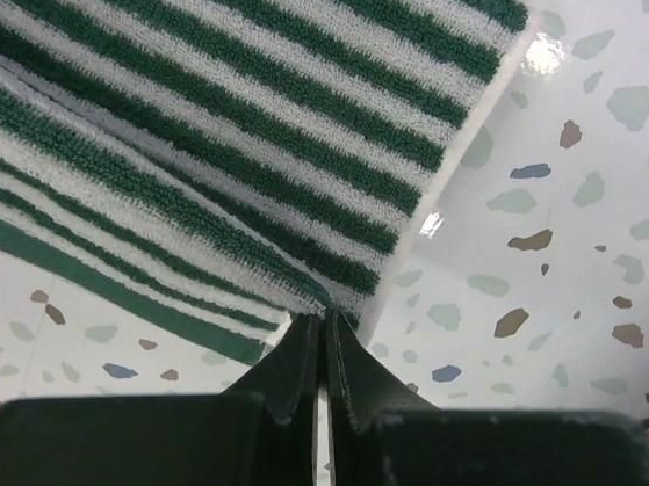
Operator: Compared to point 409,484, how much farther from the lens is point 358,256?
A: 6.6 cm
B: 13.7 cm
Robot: B
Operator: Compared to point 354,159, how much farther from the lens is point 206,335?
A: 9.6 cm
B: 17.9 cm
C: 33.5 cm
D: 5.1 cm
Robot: D
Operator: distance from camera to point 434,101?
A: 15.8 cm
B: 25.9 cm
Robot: A
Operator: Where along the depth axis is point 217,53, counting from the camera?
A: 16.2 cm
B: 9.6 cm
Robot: A
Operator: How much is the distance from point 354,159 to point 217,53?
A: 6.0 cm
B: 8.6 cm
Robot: A
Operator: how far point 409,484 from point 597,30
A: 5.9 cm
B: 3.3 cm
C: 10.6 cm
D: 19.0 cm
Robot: D
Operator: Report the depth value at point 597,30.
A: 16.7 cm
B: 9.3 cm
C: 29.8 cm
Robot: A
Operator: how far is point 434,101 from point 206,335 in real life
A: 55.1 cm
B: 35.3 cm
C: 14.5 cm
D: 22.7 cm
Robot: C
